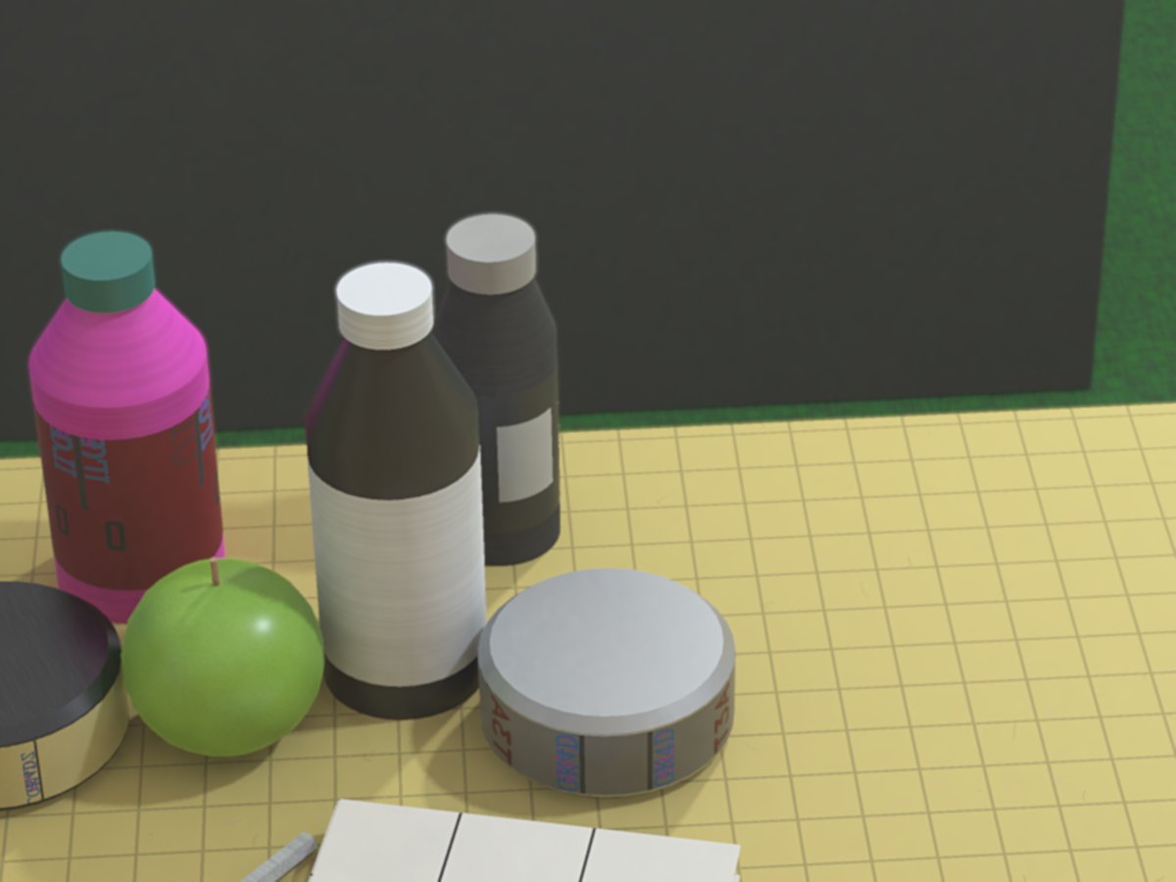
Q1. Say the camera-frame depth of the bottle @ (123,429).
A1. Around 116.5 cm.

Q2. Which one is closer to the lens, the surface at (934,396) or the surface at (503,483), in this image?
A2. The surface at (503,483) sits closer.

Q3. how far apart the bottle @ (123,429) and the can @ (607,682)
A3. About 18.4 cm.

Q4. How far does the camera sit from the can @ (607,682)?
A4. Roughly 113.1 cm.

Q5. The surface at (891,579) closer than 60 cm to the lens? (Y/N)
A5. N

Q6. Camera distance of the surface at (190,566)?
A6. About 114.6 cm from the camera.

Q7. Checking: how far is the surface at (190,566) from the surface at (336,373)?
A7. They're about 8.8 cm apart.

